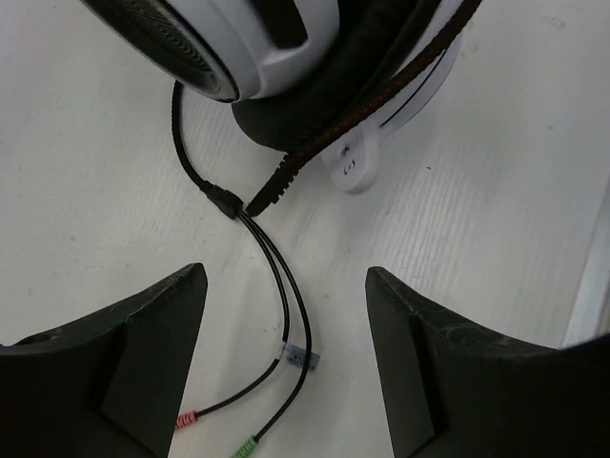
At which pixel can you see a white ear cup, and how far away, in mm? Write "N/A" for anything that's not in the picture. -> column 247, row 38, 87 mm
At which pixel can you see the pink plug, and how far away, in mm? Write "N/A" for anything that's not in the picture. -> column 187, row 419, 208 mm
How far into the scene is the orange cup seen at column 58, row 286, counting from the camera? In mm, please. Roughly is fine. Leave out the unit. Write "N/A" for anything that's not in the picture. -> N/A
